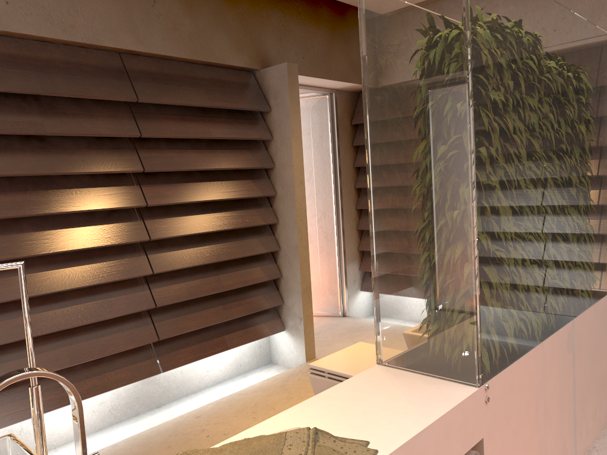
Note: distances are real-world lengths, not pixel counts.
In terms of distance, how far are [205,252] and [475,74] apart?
2150 mm

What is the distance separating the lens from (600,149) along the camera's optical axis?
232 cm

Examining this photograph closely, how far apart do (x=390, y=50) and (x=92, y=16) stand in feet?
6.16

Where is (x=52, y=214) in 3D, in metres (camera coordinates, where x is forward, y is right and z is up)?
(2.53, -1.21, 0.06)

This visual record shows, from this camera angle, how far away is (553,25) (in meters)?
1.87

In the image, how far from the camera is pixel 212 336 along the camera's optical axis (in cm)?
328

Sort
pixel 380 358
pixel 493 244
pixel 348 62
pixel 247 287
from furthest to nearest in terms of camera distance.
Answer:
pixel 348 62 > pixel 247 287 > pixel 380 358 > pixel 493 244

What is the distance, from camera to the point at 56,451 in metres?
2.68

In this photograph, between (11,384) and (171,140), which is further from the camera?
(171,140)

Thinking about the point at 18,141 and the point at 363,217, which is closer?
the point at 18,141

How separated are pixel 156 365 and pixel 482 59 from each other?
2.36 metres

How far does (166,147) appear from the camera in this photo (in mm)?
3052

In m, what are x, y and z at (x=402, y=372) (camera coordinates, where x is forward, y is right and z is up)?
(1.63, 0.31, -0.45)

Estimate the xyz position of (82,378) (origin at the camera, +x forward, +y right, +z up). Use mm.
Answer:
(2686, -1128, -771)

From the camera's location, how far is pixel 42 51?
2.60 metres

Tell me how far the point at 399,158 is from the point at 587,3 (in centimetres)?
268

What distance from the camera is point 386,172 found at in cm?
161

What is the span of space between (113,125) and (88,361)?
122cm

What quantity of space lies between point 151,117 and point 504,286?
7.09 ft

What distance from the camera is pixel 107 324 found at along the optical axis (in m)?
2.81

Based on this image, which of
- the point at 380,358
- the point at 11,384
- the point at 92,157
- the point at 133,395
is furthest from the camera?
the point at 133,395

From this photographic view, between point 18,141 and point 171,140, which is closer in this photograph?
point 18,141

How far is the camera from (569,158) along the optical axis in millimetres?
2013
